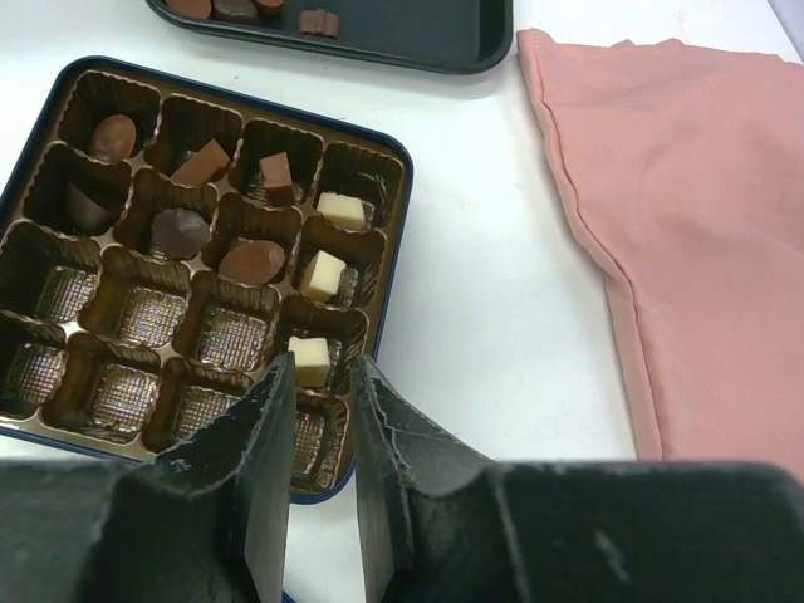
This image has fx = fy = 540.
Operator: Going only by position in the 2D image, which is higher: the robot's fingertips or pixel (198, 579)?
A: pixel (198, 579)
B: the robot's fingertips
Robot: B
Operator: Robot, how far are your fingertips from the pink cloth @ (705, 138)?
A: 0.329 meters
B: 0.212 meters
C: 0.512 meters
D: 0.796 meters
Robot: A
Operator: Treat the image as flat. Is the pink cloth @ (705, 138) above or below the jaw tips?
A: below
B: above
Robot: B
